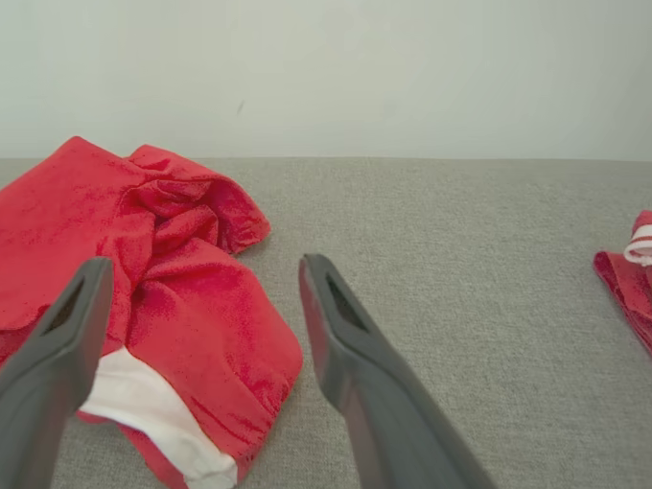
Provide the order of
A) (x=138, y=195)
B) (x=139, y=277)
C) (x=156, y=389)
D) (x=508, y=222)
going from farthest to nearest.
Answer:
(x=508, y=222) > (x=138, y=195) > (x=139, y=277) > (x=156, y=389)

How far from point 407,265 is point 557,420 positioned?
0.113 meters

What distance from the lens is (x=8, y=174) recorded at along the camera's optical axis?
1.290 ft

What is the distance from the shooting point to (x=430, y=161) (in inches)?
17.84

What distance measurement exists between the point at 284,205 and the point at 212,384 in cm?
19.6

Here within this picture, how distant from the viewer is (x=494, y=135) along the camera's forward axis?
59.8 centimetres

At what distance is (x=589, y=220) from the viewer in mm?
365

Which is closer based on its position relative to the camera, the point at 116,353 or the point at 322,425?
the point at 116,353

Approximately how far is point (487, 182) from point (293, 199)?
16.0 centimetres

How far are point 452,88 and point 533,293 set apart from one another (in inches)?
13.73

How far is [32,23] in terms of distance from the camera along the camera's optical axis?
20.26 inches

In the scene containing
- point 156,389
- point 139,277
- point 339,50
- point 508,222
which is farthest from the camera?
point 339,50

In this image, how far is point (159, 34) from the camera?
20.78 inches

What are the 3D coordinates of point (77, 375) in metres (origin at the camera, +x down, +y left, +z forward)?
(0.024, 0.044, 0.076)

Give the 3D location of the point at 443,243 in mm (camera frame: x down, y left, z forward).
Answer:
(-1, -74, 324)

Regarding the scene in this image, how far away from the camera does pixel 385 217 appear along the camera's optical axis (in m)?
0.347

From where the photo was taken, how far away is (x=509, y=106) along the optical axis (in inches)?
22.91

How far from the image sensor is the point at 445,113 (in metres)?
0.584

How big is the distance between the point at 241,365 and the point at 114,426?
0.069 metres

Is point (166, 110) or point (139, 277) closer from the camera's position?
point (139, 277)

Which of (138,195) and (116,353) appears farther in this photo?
(138,195)

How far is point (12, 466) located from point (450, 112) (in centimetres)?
58.9

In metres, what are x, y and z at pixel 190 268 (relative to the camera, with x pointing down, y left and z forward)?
(0.011, 0.063, 0.212)
